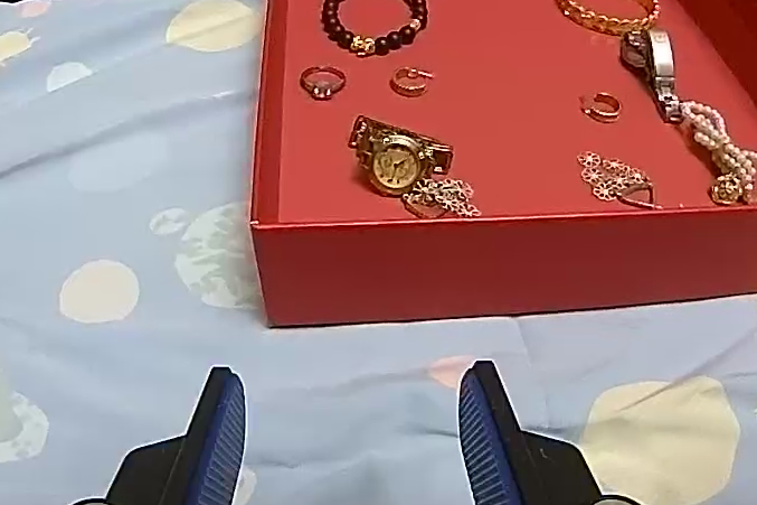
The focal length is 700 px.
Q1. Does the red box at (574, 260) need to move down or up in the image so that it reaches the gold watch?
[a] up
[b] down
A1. a

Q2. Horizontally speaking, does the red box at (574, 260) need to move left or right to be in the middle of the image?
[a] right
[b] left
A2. b

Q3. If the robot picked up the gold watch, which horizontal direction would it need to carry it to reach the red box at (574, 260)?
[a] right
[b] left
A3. a

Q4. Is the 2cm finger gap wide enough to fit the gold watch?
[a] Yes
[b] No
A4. b

